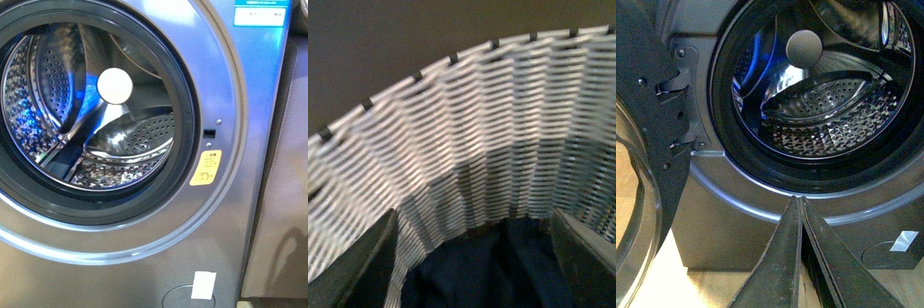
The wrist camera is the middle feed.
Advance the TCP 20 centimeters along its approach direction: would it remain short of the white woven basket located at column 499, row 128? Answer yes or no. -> No
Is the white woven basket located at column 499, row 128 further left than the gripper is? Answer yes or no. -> No
